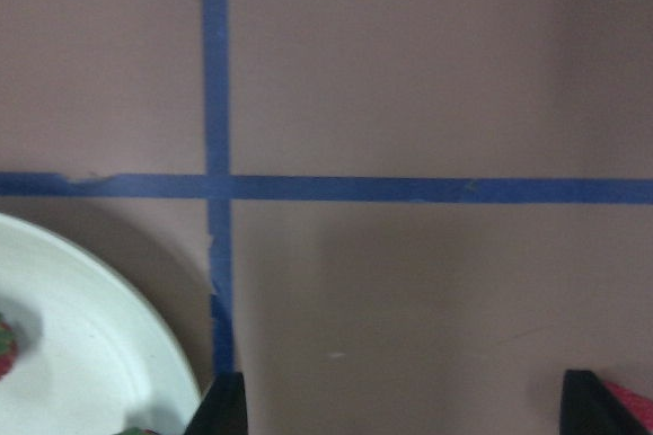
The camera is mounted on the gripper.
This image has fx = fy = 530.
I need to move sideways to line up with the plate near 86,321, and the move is 5.1 in to the left.
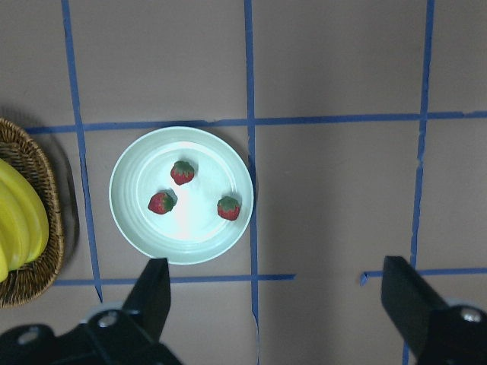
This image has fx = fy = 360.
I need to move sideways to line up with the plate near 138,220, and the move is 7.1 in to the left.
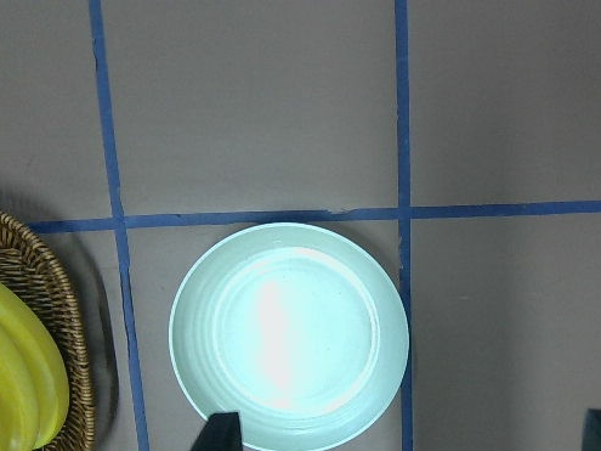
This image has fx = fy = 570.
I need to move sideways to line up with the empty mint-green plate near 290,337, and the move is 3.4 in to the left.
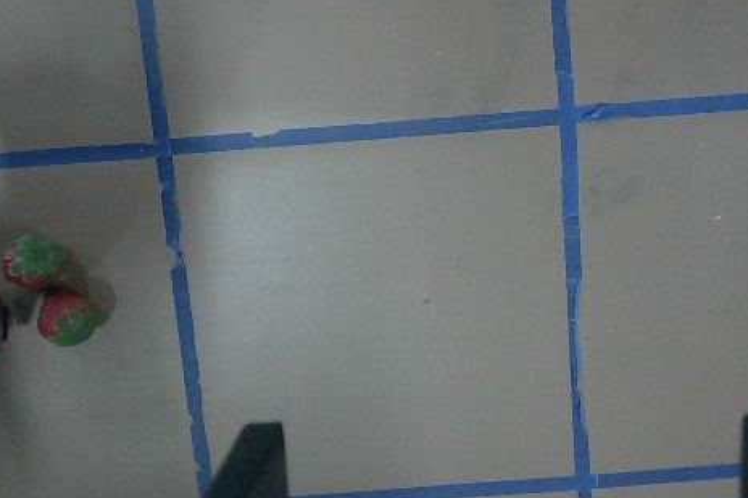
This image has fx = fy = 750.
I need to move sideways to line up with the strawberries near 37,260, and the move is 10.1 in to the left.
